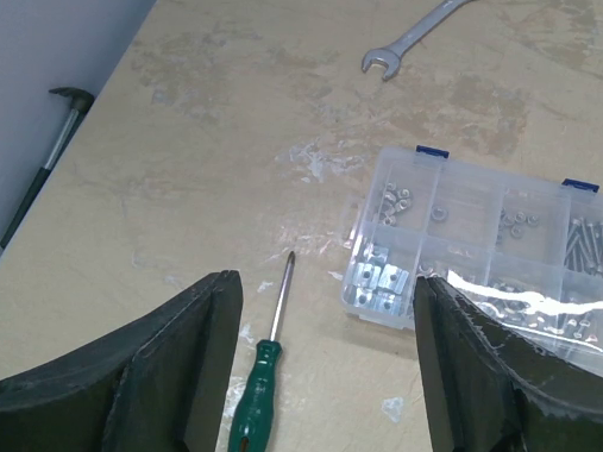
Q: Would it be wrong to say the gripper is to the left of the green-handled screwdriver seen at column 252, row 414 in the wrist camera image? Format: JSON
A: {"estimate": "yes"}
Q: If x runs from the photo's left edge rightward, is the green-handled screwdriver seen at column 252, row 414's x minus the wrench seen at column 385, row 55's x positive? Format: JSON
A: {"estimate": "no"}
